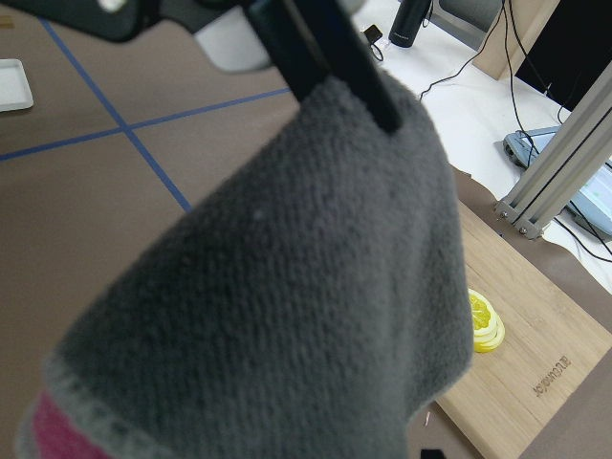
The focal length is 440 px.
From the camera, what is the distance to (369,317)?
97 millimetres

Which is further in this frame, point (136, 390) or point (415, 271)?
point (415, 271)

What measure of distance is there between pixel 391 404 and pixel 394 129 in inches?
2.54

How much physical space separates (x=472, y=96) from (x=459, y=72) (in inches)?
3.95

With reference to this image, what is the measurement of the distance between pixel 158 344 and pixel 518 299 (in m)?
0.512

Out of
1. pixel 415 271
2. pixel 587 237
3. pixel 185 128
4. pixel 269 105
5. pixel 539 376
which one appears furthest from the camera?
pixel 587 237

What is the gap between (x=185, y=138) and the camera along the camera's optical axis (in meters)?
0.595

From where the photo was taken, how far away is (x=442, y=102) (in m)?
1.051

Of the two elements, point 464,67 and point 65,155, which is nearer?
point 65,155

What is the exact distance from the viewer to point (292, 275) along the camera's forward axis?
8.9cm

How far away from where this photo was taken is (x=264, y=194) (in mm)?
90

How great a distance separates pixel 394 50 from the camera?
118.2 cm

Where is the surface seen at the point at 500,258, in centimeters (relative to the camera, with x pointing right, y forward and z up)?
(24.2, 55.2, -3.8)

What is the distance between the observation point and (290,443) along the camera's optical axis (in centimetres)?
8.9

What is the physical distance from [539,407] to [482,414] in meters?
0.064

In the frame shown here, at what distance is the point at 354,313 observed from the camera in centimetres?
9.4

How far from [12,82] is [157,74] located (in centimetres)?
19.2

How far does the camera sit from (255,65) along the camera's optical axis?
9.5cm

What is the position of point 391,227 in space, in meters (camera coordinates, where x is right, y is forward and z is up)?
(0.020, 0.103, 0.000)

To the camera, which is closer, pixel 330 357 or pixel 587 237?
pixel 330 357

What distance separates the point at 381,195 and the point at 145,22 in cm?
6.3

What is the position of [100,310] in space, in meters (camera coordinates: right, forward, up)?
(-0.041, 0.087, -0.016)

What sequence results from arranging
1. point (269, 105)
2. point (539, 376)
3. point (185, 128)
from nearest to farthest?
point (539, 376) → point (185, 128) → point (269, 105)
